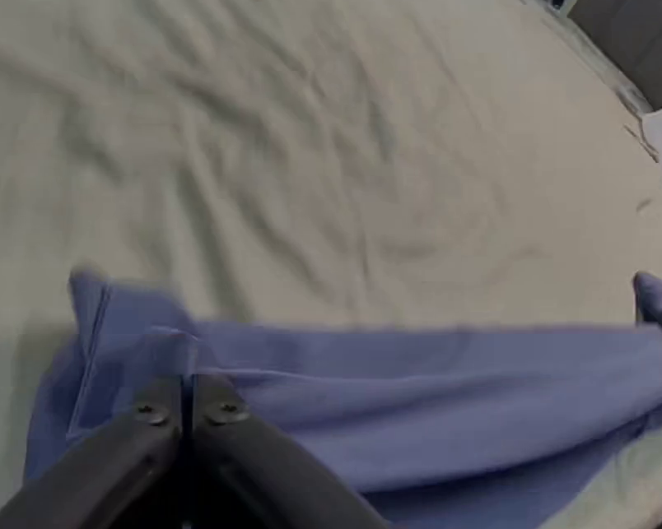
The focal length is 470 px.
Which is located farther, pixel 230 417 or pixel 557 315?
pixel 557 315

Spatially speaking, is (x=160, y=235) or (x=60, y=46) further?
(x=60, y=46)

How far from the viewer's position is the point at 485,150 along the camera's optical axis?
44.3 cm

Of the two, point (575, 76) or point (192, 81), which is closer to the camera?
point (192, 81)

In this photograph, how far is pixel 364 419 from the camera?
0.674 ft

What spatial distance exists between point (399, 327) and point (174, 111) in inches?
7.61

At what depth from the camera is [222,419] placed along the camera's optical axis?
0.284ft

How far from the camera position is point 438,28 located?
1.942 feet

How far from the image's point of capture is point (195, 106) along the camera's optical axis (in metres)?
0.287

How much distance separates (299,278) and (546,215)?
295 mm

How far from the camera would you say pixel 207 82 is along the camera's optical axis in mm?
305

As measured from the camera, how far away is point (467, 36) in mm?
629

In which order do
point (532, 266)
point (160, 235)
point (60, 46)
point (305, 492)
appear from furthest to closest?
point (532, 266), point (60, 46), point (160, 235), point (305, 492)

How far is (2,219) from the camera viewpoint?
0.604 ft

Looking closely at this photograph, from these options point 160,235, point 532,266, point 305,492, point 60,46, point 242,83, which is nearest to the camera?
point 305,492

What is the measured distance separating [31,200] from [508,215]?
0.365 m

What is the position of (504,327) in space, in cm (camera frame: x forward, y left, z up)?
(32.0, -12.2, -4.6)

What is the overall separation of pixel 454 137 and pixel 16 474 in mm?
419

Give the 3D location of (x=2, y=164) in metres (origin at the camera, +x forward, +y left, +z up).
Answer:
(0.196, 0.170, 0.048)

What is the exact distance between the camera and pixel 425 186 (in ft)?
1.175

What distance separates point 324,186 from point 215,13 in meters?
0.202

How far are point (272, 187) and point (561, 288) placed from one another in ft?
0.877

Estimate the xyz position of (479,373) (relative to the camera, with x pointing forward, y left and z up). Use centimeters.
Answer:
(25.4, -8.4, -6.1)
